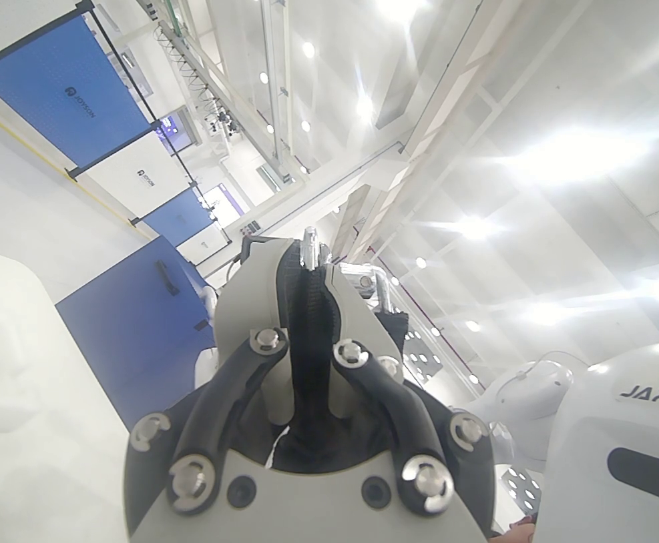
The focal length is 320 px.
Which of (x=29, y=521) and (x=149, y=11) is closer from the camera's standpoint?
(x=29, y=521)

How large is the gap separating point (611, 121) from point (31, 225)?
4.652m

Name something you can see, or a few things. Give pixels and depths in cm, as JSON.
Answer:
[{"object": "padlock", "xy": [310, 251], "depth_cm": 14.2}]

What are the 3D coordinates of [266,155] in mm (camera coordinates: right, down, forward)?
(-1329, -2457, 6670)

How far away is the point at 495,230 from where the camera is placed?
4.780 meters

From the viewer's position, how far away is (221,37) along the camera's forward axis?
236.60 inches

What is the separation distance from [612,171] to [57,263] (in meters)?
4.786

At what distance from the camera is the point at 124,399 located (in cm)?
100.7

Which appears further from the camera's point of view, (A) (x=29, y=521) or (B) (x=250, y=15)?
(B) (x=250, y=15)

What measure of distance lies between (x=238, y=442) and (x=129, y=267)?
1239 millimetres

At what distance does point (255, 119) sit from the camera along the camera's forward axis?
21.519 feet

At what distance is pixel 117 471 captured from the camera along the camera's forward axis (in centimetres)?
43.7

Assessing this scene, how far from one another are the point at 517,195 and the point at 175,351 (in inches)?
173.78

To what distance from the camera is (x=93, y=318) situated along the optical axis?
3.415 ft

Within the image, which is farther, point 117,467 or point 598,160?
point 598,160

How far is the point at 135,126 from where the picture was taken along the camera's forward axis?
2975mm

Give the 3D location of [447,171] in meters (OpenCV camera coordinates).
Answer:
(1.827, -1.563, 5.011)

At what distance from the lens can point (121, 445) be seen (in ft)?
1.578
